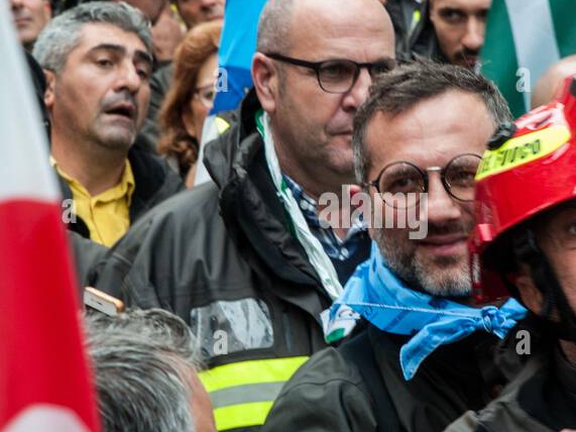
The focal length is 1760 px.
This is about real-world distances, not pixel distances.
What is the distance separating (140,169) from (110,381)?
3.49 metres

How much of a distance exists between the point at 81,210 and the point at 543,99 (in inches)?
75.0

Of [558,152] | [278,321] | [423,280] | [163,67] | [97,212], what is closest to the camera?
[558,152]

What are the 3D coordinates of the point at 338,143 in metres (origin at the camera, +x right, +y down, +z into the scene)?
(0.14, -0.20, 4.81)

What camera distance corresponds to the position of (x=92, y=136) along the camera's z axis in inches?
240

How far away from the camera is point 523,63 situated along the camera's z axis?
196 inches

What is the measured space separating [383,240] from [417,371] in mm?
389

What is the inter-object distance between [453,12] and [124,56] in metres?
1.27

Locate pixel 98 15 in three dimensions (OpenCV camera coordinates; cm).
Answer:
(-69, -72, 644)

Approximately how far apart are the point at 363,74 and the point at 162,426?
95.2 inches

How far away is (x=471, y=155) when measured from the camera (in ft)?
12.9

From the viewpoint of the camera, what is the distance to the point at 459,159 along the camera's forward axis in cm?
392

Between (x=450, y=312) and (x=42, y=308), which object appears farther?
(x=450, y=312)

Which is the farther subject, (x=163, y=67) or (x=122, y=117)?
(x=163, y=67)

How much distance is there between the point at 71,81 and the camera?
6230mm

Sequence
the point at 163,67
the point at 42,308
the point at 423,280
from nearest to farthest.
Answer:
the point at 42,308
the point at 423,280
the point at 163,67

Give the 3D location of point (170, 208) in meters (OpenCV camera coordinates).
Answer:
(-0.32, -0.02, 4.80)

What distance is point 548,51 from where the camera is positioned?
16.4 ft

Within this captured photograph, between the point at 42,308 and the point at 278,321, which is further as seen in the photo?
the point at 278,321

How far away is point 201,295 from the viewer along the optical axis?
178 inches

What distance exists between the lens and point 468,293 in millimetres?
3766

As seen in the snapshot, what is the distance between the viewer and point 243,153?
4740mm

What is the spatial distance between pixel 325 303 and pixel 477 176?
1256 millimetres
